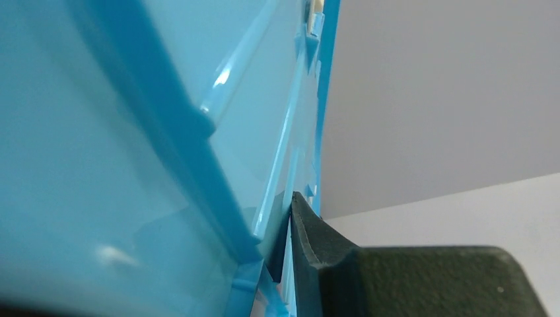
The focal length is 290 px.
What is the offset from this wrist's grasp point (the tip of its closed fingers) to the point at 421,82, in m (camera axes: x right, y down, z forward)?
(0.293, -0.175, 0.450)

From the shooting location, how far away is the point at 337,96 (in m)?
0.64

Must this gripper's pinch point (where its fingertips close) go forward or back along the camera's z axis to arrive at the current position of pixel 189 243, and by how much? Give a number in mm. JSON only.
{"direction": "back", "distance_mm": 85}

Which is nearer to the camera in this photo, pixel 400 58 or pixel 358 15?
pixel 358 15

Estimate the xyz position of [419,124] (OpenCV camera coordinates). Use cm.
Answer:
(31.2, -7.6, 66.2)

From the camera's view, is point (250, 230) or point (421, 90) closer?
point (250, 230)

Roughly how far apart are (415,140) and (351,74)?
9.28 inches

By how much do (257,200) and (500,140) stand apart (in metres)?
0.78

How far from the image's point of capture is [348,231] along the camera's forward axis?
82.0cm

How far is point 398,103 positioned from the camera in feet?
2.09

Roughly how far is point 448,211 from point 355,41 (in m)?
0.51

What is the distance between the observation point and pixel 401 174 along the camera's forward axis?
0.76m

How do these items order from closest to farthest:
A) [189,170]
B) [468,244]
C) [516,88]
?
[189,170]
[516,88]
[468,244]

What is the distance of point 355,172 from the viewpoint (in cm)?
76.6

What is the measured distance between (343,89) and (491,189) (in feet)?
1.62

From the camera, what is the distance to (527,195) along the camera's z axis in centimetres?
71.1

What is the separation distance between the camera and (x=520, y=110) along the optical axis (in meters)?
0.62

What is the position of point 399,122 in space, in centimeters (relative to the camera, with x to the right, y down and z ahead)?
(26.7, -8.1, 66.6)

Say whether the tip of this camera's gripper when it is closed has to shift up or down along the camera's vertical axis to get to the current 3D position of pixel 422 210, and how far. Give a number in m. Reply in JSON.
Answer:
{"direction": "down", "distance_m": 0.128}

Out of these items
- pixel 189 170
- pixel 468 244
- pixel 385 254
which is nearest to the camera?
pixel 385 254

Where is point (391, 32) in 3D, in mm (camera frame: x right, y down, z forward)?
(205, -240, 547)

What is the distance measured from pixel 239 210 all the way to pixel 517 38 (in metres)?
0.68

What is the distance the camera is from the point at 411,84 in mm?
607

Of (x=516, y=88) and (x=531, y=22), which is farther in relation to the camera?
(x=516, y=88)

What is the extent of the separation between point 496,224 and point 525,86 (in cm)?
32.4

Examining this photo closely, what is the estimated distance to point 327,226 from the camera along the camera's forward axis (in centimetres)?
9.2

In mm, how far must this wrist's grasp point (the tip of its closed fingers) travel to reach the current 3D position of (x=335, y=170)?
635
